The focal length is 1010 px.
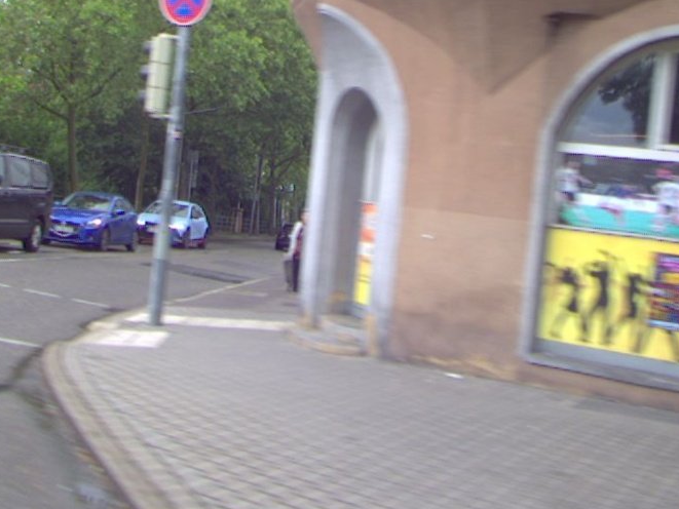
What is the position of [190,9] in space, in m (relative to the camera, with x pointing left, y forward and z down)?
(1.63, 10.86, -2.58)

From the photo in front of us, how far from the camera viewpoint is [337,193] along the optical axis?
418 inches

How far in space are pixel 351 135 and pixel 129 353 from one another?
3430mm

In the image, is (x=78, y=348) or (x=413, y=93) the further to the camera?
(x=413, y=93)

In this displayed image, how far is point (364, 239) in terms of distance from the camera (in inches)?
420

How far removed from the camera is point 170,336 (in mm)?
10276

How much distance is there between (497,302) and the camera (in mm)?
8943

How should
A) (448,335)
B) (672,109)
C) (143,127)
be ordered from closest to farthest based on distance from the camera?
(448,335), (672,109), (143,127)

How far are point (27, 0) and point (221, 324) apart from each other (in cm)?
2048

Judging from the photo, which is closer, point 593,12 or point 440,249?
point 593,12

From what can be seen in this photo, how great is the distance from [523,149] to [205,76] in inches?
1308

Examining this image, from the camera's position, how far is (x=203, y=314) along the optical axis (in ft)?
41.3

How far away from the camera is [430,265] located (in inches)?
363

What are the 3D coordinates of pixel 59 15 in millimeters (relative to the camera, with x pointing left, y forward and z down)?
(8943, 31438, -7313)

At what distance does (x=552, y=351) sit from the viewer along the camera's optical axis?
352 inches

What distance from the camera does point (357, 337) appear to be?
9.88m

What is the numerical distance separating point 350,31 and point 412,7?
75 centimetres

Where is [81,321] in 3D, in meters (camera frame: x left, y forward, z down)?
(2.89, 11.24, 0.73)

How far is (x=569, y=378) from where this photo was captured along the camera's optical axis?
28.4 feet

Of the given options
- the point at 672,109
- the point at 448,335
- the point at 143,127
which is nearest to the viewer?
the point at 448,335

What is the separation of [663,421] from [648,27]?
118 inches

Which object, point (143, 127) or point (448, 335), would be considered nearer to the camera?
point (448, 335)

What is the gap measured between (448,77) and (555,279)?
6.42 feet
